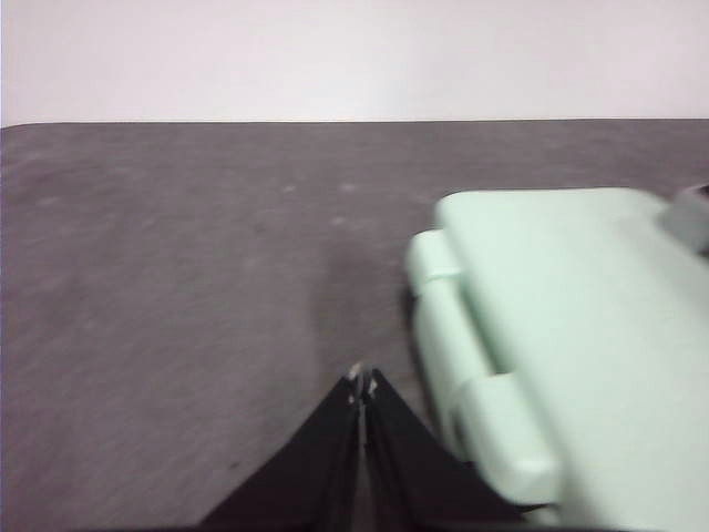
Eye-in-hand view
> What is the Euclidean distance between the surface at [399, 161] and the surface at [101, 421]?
423 mm.
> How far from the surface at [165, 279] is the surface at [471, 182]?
339 mm.
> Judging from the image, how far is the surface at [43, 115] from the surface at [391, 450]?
729 mm.
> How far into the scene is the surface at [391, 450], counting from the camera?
83 mm.
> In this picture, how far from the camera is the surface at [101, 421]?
296 mm.
